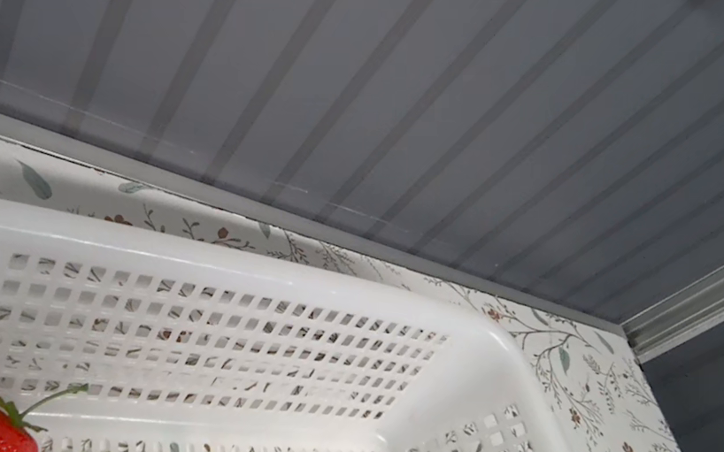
How far from the camera would you say the spot at x=84, y=222 is, in cm?
22.7
Would you say the spot at x=306, y=8 is behind the spot at x=639, y=26, depth-wise, from the camera's view? (yes/no)
No.
What margin of depth does the spot at x=631, y=233 have over the spot at x=354, y=130, in cm?
18.8
